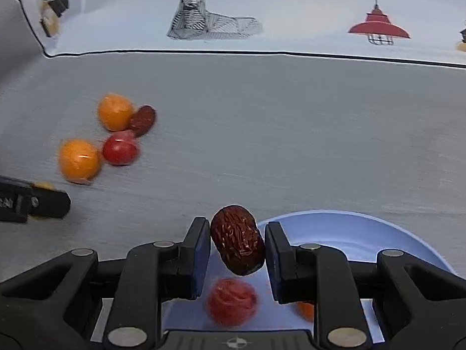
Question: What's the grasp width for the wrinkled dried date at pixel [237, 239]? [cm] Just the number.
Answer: 1.7

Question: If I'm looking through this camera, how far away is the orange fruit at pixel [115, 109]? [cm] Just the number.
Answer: 33.9

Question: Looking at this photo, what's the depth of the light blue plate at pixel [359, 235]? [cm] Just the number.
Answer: 24.1

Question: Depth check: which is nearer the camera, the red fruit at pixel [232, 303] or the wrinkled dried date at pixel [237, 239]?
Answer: wrinkled dried date

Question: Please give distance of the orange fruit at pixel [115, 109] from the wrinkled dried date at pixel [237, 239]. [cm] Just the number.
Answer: 24.5

